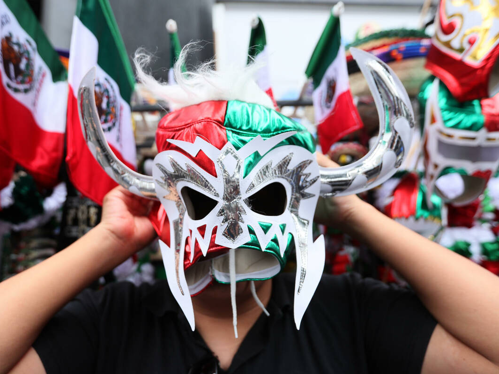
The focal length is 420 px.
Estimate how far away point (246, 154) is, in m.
0.569
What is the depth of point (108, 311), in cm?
68.7
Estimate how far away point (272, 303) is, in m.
0.677
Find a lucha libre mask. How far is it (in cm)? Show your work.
Location: (249, 186)
Opposite edges: (134, 193), (408, 145)
Apparent span = sqrt((408 - 134)**2 + (193 - 145)**2) = 278 px
Real span ~ 39.2 cm
Depth = focal length * real span / apparent span = 420 * 39.2 / 278 = 59.2 cm
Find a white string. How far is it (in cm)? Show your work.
Location: (234, 290)
Opposite edges: (231, 249), (235, 338)
Apparent span = sqrt((235 - 231)**2 + (338 - 249)**2) = 89 px
Real span ~ 12.1 cm
Depth = focal length * real span / apparent span = 420 * 12.1 / 89 = 57.1 cm
